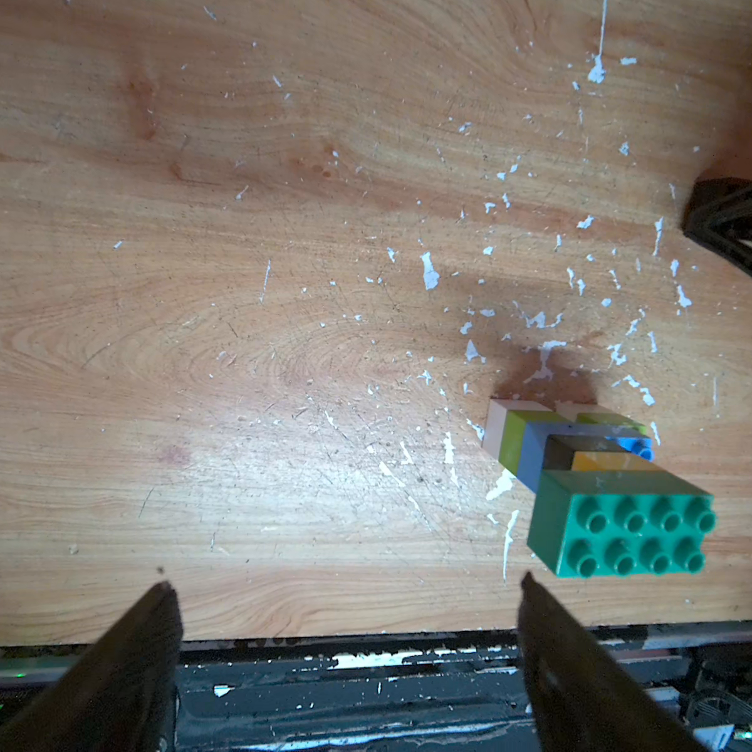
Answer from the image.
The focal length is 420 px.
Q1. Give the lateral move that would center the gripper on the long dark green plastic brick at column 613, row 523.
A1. I'd say 9.9 cm right.

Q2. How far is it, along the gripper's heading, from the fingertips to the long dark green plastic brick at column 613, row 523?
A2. 5.1 cm forward.

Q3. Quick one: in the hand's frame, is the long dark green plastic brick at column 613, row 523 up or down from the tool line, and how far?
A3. It's 3.1 cm down.

